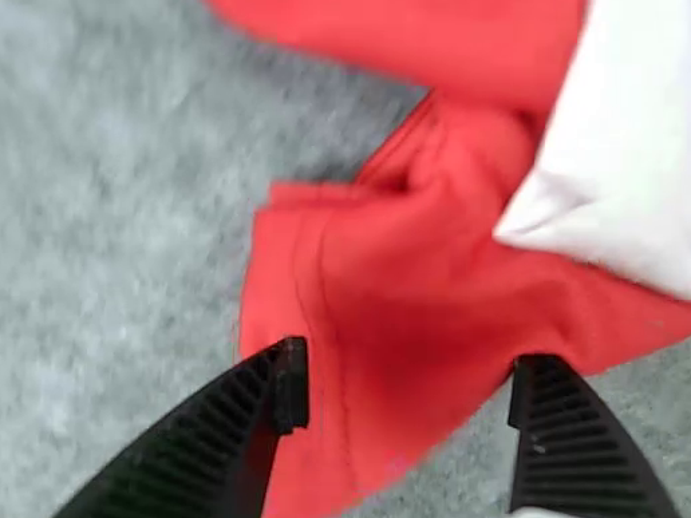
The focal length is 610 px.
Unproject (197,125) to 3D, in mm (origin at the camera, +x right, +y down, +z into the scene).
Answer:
(-30, -27, 123)

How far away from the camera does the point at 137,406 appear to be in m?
0.15

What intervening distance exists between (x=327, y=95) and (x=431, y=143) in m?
0.02

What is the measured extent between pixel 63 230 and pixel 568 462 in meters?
0.11

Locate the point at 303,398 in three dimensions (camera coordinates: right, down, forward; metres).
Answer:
(-0.008, 0.026, 0.112)

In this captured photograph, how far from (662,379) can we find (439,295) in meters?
0.07

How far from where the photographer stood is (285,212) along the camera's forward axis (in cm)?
12.1

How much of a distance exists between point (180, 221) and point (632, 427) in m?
0.13

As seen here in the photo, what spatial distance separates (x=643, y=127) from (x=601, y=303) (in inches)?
1.29

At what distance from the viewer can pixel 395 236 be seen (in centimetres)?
11.2

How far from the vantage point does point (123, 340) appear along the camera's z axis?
0.15m

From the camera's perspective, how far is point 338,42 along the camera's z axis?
0.341ft

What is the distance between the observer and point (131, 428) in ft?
0.52

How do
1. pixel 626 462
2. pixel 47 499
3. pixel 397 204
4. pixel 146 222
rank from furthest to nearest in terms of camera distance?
pixel 47 499 > pixel 146 222 > pixel 397 204 > pixel 626 462

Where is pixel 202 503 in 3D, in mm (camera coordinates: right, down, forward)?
(-20, 34, 85)

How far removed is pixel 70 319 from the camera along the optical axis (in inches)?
5.63

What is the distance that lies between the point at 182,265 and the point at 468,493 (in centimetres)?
10.1

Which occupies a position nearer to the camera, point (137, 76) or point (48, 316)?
point (137, 76)

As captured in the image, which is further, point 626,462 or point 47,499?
point 47,499

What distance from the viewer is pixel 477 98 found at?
0.351 feet

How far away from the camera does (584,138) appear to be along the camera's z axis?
0.11 metres

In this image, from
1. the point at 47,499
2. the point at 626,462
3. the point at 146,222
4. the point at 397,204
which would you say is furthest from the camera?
the point at 47,499

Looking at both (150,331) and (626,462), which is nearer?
(626,462)
